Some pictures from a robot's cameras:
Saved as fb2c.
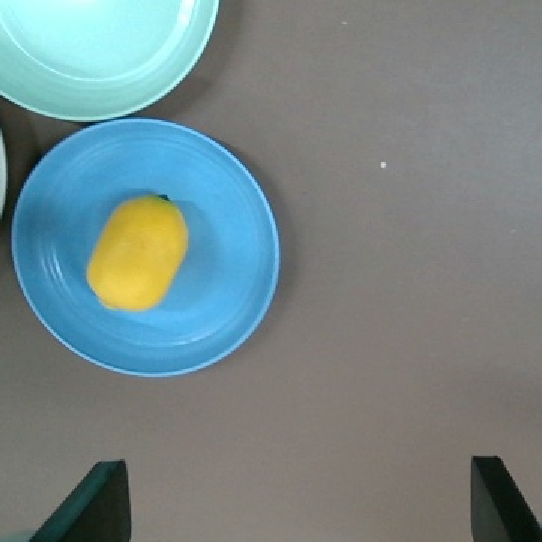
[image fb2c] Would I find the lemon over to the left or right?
Left.
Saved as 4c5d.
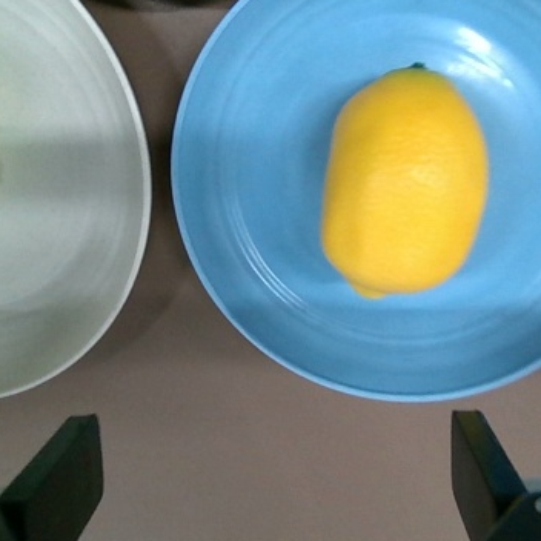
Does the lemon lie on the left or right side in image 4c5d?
Right.
